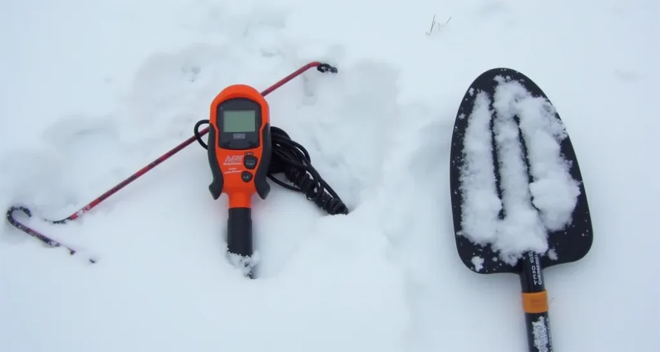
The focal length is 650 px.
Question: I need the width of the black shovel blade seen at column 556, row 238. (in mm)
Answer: 187 millimetres

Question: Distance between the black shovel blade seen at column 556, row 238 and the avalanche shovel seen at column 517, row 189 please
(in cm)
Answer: 8.8 centimetres

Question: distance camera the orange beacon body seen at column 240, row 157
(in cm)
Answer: 96.5 centimetres

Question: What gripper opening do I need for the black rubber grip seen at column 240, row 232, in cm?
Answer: 3.5 centimetres

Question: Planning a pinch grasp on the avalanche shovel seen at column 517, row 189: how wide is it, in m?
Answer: 0.188 metres

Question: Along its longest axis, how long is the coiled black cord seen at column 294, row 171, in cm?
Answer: 25.9 centimetres

